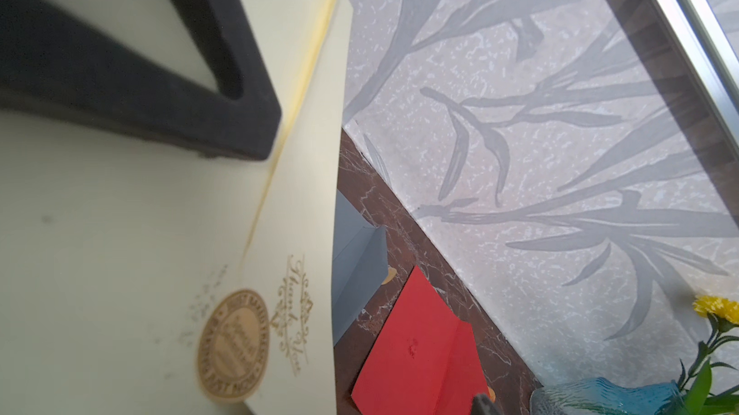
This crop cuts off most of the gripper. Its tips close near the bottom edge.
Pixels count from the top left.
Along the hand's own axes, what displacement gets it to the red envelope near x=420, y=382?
Right 4.9 cm; down 23.1 cm; forward 19.5 cm.
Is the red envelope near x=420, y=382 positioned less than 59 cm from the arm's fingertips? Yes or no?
Yes.
